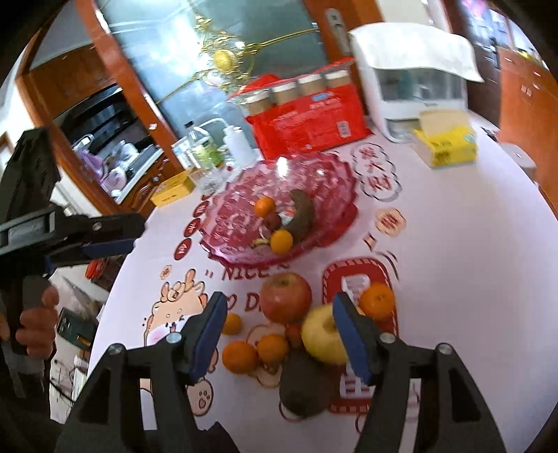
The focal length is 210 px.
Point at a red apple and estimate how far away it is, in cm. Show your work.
Position in the image: (285, 294)
Edges: (259, 298), (311, 298)
Size in pixels = 311 - 259 = 52 px
Real size ≈ 6.3 cm
Depth = focal length × real size / size in pixels = 210 × 6.3 / 52 = 25.4 cm
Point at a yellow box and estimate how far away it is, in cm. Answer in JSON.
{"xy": [452, 147], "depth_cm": 28.7}
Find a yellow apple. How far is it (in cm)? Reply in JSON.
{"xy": [322, 342], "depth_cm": 18.7}
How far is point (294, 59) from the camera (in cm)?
45.3
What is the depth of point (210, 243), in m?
0.334
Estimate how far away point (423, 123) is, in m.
0.323
